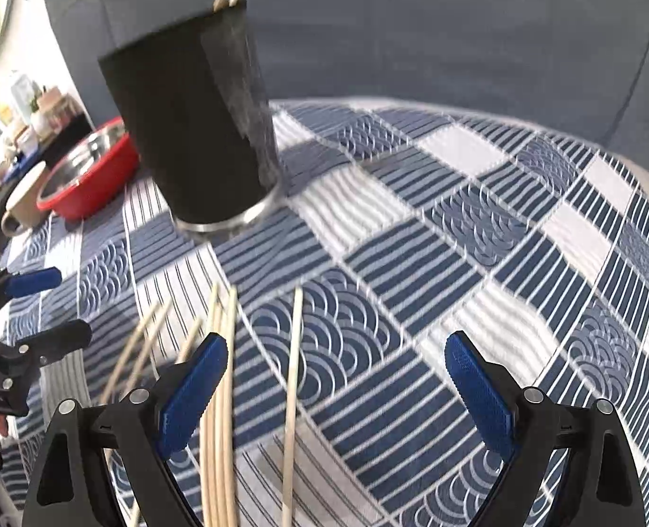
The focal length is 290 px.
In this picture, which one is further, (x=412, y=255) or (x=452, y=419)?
(x=412, y=255)

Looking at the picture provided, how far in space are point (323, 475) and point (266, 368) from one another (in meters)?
0.07

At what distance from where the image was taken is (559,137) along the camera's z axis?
0.26 metres

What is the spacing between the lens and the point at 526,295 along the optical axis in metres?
0.17

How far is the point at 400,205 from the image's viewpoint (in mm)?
223

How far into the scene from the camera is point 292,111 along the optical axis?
0.33 m

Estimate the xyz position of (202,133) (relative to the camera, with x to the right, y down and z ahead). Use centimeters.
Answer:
(-7.5, -7.9, 15.5)

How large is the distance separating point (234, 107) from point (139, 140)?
0.229 ft

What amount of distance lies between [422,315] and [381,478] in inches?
3.90

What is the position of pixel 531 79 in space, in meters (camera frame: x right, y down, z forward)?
(0.244, -0.217, 0.226)

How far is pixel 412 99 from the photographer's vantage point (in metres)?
0.31

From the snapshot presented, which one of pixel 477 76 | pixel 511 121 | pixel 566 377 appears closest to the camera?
pixel 566 377

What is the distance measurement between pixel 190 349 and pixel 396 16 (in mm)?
364

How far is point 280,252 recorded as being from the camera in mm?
207

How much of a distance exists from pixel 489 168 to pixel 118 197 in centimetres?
41.6

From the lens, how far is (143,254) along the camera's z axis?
223mm

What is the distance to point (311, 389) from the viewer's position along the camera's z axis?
0.497 ft

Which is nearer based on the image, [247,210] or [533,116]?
[247,210]

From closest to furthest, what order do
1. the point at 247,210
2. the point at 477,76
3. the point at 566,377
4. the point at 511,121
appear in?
1. the point at 566,377
2. the point at 247,210
3. the point at 477,76
4. the point at 511,121

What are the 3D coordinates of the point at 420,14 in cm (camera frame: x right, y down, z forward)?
(10.0, -26.4, 21.2)

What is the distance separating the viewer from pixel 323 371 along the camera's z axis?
15.7cm

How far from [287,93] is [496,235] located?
0.31 meters

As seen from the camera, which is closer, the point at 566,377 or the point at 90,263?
the point at 566,377
